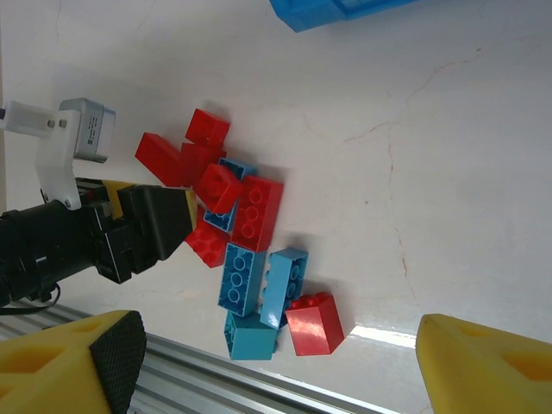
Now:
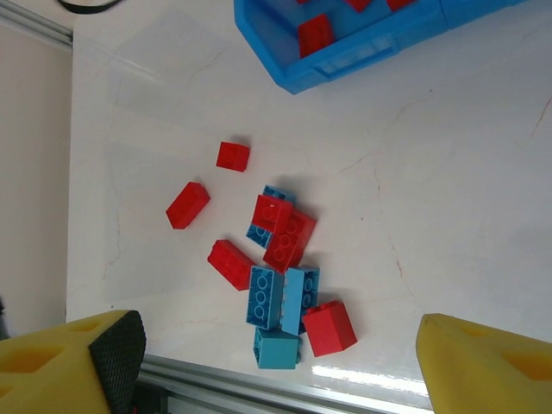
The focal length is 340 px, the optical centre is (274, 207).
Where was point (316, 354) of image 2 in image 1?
[298, 353]
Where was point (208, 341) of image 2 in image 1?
[172, 315]
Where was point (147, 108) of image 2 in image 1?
[101, 26]
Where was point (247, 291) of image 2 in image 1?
[220, 270]
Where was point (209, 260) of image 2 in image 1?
hidden
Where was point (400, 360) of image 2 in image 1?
[391, 365]
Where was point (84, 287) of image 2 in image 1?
hidden
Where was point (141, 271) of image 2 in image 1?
hidden
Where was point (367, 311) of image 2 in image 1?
[360, 308]
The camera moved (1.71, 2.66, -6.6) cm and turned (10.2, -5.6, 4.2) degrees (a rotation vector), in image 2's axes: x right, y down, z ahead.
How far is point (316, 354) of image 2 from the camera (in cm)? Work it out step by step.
In image 1: (298, 353)
Lens distortion: small
Without the rotation = (298, 353) rotated by (-10.2, 5.6, -4.2) degrees = (350, 431)
Disparity in y = 431 − 354 = 77 px
Pixels from centre = 431 − 207 = 224 px
Depth = (focal length × move down − pixels from centre × move ahead) ÷ disparity = (340 × 2.66 − 224 × (-6.6)) ÷ 77 = (904.4 − (-1478.4)) ÷ 77 = 2382.8 ÷ 77 = 30.9 cm
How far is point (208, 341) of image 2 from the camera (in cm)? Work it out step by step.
In image 1: (172, 315)
Lens distortion: small
Without the rotation = (172, 315) rotated by (-10.2, 5.6, -4.2) degrees = (212, 389)
Disparity in y = 389 − 341 = 48 px
Pixels from centre = 389 − 207 = 182 px
Depth = (focal length × move down − pixels from centre × move ahead) ÷ disparity = (340 × 2.66 − 182 × (-6.6)) ÷ 48 = (904.4 − (-1201.2)) ÷ 48 = 2105.6 ÷ 48 = 43.9 cm
